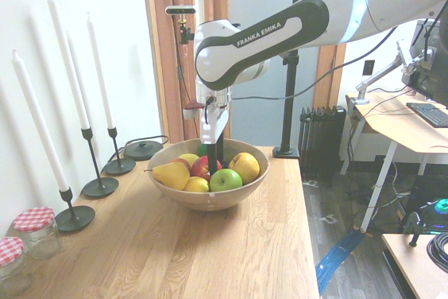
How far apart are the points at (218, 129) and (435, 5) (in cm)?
43.2
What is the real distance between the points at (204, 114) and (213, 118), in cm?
2.2
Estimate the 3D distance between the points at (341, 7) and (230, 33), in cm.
24.4
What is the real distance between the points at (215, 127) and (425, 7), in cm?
40.3
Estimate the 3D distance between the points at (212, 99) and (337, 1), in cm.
31.9
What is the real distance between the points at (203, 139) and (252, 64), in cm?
21.1
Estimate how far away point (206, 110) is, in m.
0.682
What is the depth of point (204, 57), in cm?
58.6
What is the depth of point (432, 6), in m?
0.439
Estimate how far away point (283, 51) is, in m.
0.517
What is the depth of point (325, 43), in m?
0.512
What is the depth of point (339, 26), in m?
0.480
